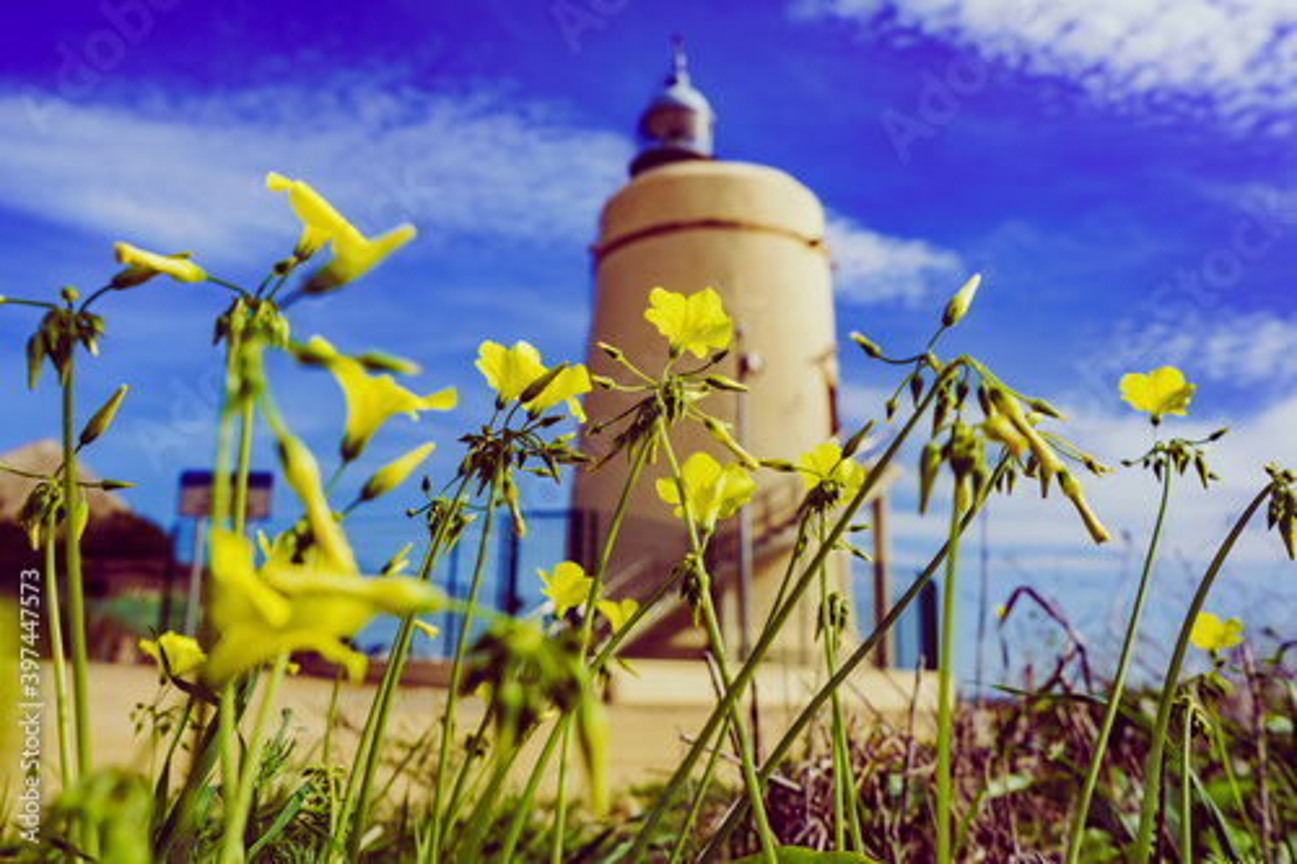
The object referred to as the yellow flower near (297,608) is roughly 3 centimetres long.
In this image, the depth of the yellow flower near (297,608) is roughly 20 centimetres.
